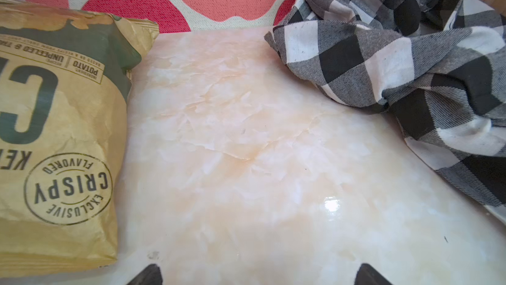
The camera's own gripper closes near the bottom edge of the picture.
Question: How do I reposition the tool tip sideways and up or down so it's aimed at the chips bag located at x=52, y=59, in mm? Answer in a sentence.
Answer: 154 millimetres to the left and 80 millimetres up should do it.

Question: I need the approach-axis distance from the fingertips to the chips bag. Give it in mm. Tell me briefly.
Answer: Approximately 103 millimetres.

